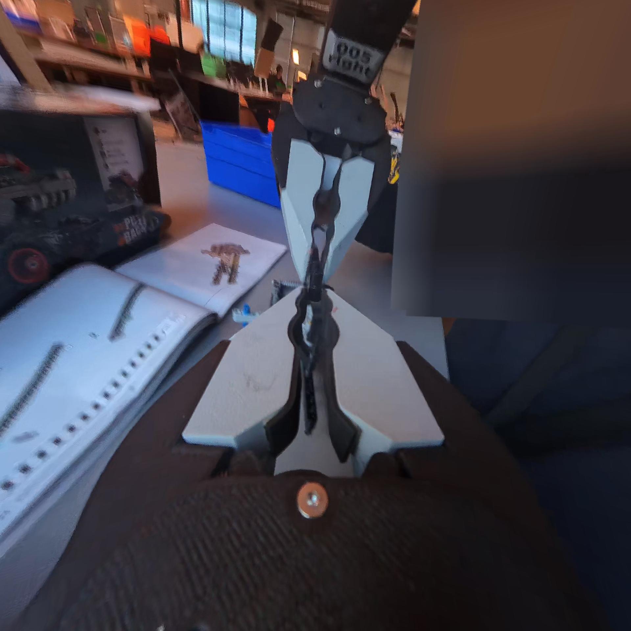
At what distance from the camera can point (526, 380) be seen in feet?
0.76

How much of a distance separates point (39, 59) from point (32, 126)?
1.75 m

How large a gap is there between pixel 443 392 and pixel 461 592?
4.4 centimetres

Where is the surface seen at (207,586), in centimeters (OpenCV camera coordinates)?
(-1.6, 4.1, 4.0)

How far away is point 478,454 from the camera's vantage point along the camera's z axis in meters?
0.06

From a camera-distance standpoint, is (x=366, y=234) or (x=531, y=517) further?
(x=366, y=234)

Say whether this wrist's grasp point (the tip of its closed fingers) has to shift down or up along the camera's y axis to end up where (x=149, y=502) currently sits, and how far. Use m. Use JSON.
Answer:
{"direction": "down", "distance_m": 0.052}

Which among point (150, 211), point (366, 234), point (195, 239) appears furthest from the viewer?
point (366, 234)

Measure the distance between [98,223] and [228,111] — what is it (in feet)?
9.19

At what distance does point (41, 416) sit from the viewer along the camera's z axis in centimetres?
16.2

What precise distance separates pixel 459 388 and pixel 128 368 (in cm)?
31.6

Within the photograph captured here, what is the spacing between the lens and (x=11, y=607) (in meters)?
0.11

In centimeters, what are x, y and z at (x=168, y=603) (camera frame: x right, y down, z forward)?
(-2.1, 4.2, 3.9)

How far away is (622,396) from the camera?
179mm

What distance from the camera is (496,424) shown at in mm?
250

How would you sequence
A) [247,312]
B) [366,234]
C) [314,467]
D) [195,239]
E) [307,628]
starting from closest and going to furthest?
[307,628]
[314,467]
[247,312]
[195,239]
[366,234]

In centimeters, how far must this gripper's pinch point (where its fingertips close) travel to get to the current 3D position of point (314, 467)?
12.4

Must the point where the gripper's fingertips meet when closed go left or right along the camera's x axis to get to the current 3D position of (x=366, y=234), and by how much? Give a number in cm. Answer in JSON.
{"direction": "right", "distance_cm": 7.9}

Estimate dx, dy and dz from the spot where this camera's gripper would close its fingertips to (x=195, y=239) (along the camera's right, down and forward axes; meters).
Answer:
(-0.168, -0.092, 0.220)

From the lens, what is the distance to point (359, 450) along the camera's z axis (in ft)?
0.23

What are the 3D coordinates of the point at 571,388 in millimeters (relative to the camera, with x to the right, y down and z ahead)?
(197, 56, 204)

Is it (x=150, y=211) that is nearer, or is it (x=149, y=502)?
(x=149, y=502)

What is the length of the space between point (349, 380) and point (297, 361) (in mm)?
20

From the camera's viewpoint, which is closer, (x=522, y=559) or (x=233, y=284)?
(x=522, y=559)

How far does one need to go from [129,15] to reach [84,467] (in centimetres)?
728.5

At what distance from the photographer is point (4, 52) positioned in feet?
0.90

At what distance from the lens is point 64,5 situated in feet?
9.48
